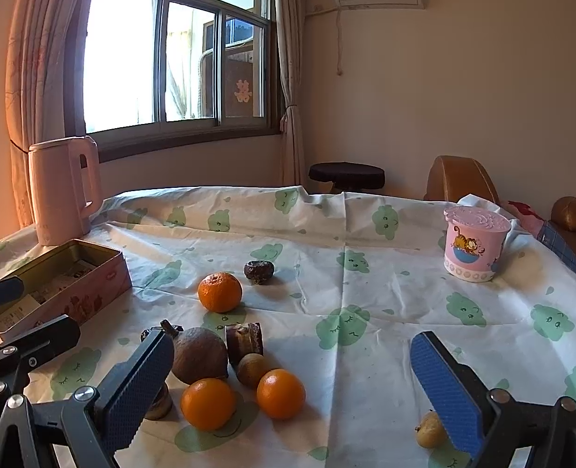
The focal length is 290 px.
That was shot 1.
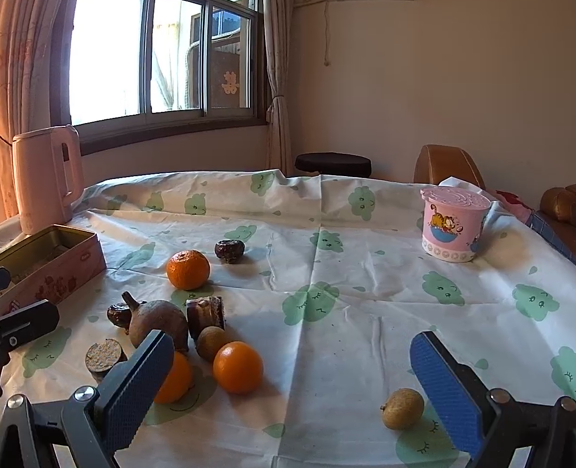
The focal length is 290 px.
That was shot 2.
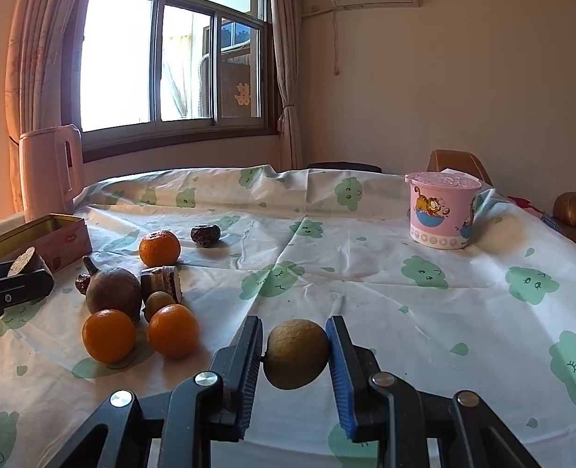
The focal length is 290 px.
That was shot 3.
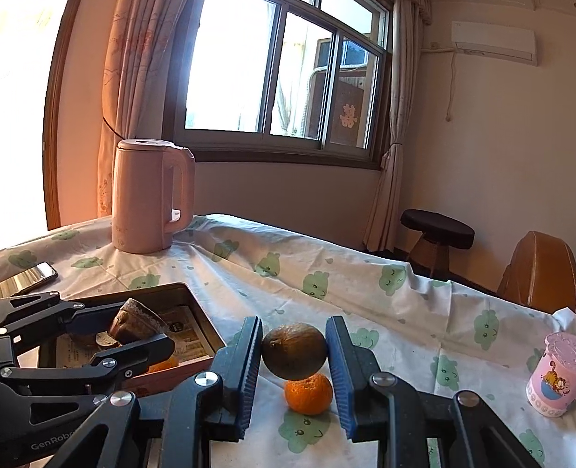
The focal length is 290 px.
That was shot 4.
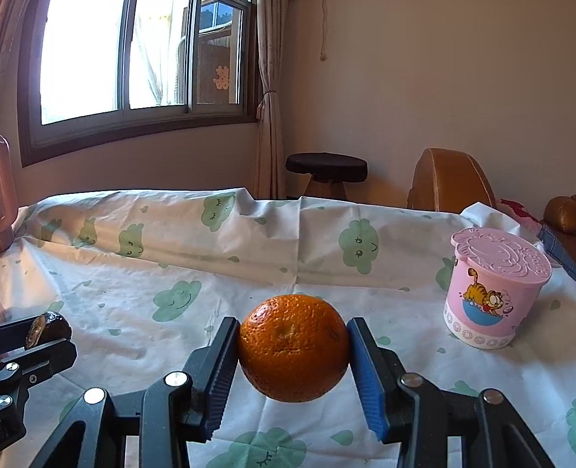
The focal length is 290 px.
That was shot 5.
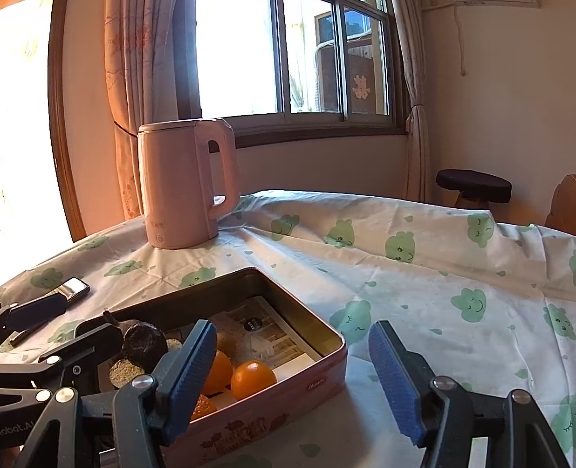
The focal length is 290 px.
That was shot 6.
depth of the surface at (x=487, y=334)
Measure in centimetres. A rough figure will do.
around 22 centimetres

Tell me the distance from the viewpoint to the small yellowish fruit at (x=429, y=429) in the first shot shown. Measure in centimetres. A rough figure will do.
around 13 centimetres

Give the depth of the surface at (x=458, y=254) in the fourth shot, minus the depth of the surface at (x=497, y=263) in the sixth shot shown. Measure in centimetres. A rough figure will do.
187 centimetres

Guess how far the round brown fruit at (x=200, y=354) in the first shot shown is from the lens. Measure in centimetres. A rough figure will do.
around 18 centimetres

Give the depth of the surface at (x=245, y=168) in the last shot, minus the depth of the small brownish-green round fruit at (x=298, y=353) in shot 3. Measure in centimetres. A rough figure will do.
125 centimetres

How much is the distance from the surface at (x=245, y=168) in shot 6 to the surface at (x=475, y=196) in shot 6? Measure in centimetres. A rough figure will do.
around 152 centimetres

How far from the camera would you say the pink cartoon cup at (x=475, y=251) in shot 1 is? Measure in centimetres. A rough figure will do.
around 32 centimetres

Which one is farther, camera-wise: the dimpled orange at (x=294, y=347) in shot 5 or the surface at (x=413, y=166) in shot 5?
the surface at (x=413, y=166) in shot 5

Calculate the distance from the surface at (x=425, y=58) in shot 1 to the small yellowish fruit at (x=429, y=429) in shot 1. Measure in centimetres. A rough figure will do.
around 261 centimetres

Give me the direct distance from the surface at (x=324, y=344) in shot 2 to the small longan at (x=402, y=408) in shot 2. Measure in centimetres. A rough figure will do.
around 9 centimetres

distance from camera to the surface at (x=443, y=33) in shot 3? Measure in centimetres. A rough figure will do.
around 170 centimetres

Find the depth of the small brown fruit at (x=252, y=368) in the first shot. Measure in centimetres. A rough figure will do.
around 19 centimetres

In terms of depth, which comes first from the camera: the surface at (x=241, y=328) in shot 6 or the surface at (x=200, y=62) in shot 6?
the surface at (x=241, y=328) in shot 6

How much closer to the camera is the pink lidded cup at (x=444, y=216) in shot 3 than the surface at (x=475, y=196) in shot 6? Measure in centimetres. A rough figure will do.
135 centimetres

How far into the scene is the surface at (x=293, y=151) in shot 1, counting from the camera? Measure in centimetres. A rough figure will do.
around 242 centimetres

